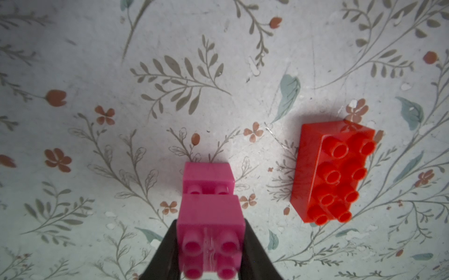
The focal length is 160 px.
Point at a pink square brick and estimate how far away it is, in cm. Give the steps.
Pixel: (211, 221)
Edges: (177, 236), (243, 237)
Apparent size = sqrt((243 - 177)^2 + (237 - 236)^2) = 66 px
True size ≈ 3.2 cm
Depth = focal length * true size / apparent size = 160 * 3.2 / 66 = 7.8 cm
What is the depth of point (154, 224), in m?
0.124
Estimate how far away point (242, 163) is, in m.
0.110
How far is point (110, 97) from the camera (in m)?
0.089
